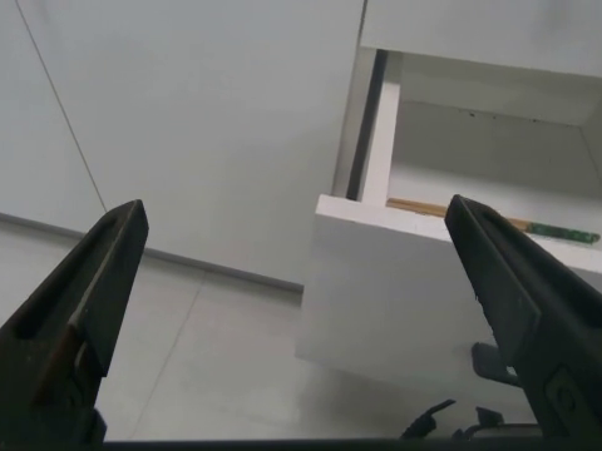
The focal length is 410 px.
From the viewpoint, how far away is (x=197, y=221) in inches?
27.24

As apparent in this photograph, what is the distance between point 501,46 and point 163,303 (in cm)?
72.2

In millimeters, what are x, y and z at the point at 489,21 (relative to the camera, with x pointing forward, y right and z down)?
(388, 171, -185)

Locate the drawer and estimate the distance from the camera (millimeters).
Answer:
(434, 301), 308 millimeters

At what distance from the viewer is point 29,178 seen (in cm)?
69.6

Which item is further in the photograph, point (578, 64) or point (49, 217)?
point (49, 217)

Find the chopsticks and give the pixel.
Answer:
(521, 226)

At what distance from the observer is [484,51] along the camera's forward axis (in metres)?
0.407

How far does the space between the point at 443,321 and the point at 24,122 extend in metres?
0.639

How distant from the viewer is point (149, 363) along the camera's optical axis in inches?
29.96

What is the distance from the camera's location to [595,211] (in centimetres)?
54.9

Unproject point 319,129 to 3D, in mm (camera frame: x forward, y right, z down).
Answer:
(508, 21, -117)

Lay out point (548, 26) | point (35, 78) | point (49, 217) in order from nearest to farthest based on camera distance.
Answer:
point (548, 26) < point (35, 78) < point (49, 217)

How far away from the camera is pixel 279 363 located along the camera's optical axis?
783 mm

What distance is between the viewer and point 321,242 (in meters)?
0.278

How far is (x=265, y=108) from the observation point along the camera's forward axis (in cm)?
49.9

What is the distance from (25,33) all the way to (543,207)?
27.06 inches

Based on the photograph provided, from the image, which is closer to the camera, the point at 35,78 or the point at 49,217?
the point at 35,78

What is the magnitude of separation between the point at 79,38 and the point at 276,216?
35.2 centimetres
